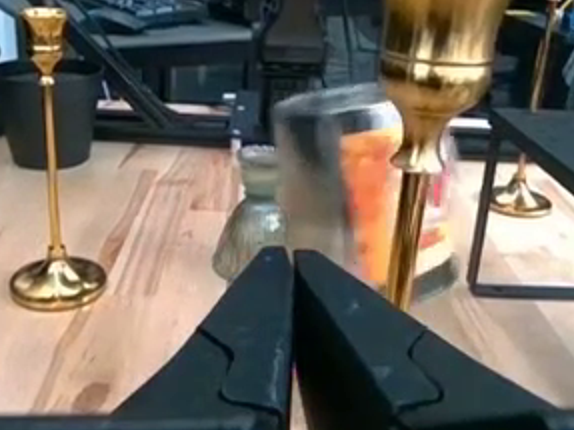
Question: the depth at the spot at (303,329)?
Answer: 8.9cm

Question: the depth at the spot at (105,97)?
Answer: 80.4cm

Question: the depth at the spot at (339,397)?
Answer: 7.6cm

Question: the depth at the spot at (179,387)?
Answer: 6.2cm

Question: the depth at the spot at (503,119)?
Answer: 43.3cm

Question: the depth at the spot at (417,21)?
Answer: 23.3cm

